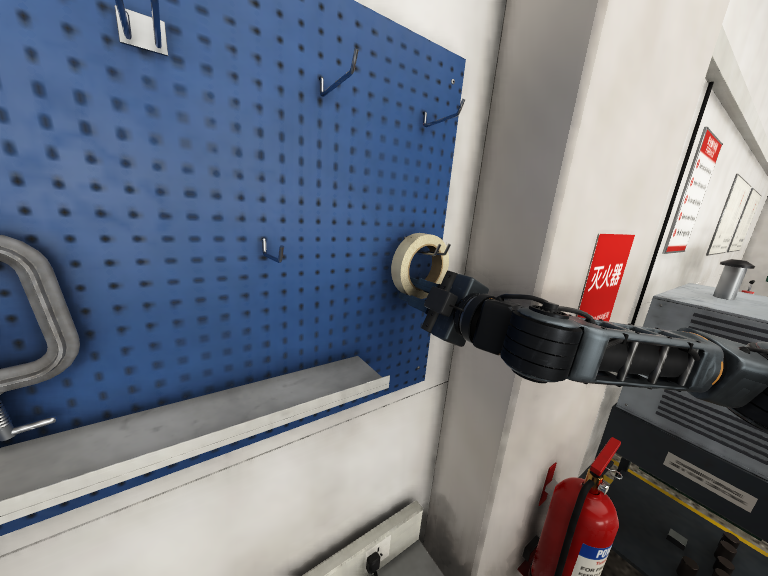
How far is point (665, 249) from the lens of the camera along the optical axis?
158.0 cm

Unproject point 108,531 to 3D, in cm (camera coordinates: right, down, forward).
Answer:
(-37.0, 32.7, 39.4)

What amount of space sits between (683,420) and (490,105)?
1340mm

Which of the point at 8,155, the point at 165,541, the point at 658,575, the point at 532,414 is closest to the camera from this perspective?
the point at 8,155

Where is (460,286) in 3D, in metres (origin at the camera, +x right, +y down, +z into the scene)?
(0.107, -0.002, 0.408)

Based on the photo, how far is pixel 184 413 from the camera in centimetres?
35.9

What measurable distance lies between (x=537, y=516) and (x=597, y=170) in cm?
99.8

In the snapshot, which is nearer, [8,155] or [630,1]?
[8,155]

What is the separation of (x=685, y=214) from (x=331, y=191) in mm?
2119

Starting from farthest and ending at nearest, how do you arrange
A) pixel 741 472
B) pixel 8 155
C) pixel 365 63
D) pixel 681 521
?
pixel 681 521 → pixel 741 472 → pixel 365 63 → pixel 8 155

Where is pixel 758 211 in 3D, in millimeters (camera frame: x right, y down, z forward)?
(4547, -929, 3556)

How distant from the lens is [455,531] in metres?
0.77

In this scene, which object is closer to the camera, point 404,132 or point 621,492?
point 404,132

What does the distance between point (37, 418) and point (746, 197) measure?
4.46 meters

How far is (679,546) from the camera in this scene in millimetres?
1339

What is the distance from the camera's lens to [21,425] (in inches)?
11.33

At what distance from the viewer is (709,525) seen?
4.774 ft

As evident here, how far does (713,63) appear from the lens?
113.7 cm

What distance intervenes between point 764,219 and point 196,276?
612.1 centimetres

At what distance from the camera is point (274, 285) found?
16.15 inches

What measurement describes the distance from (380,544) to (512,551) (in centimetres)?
45.1

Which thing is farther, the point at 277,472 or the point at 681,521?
the point at 681,521

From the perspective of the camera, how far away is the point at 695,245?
6.642 feet
